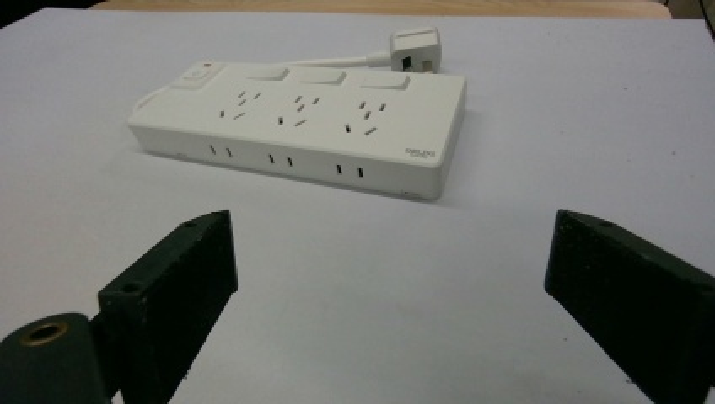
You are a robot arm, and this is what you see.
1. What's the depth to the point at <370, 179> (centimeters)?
20.1 centimetres
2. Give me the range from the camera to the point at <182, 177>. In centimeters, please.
23.4 centimetres
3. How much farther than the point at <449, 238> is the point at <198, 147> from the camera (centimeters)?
5.6 centimetres
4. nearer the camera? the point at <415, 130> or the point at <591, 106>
The point at <415, 130>
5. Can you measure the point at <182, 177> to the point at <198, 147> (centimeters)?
2.2 centimetres
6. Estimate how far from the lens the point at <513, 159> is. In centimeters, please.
21.1 centimetres
